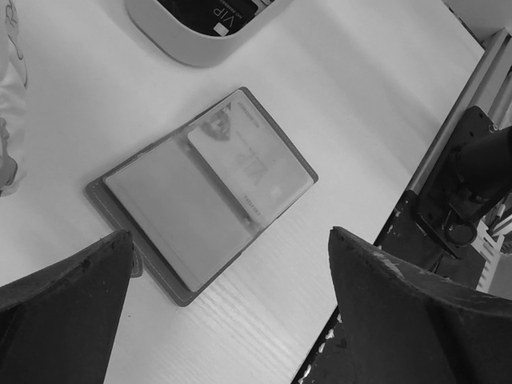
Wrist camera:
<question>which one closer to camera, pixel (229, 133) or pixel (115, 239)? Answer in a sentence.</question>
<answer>Of the two, pixel (229, 133) and pixel (115, 239), the one nearest the camera is pixel (115, 239).</answer>
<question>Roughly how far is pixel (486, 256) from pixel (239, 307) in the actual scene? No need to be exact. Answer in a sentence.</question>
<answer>Measured in 3D, the distance from pixel (486, 256) to pixel (239, 307) is 11 inches.</answer>
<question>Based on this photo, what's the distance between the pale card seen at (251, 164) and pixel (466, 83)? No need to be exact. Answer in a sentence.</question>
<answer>A string stretched from the pale card seen at (251, 164) to pixel (466, 83) would measure 14 inches.</answer>
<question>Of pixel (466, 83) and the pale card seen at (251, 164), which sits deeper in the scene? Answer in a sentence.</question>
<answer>Comparing the pale card seen at (251, 164) and pixel (466, 83), the more distant object is pixel (466, 83).</answer>
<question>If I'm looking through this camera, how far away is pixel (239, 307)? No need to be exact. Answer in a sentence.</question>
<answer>From the look of it, pixel (239, 307) is 10 inches from the camera.</answer>
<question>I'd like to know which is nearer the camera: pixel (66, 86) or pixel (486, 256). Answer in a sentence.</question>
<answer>Of pixel (66, 86) and pixel (486, 256), the lower depth value goes to pixel (66, 86).</answer>
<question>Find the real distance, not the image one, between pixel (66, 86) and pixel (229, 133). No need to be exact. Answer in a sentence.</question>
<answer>As the crow flies, pixel (66, 86) to pixel (229, 133) is 5 inches.</answer>
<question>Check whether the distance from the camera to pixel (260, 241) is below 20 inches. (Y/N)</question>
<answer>Y</answer>
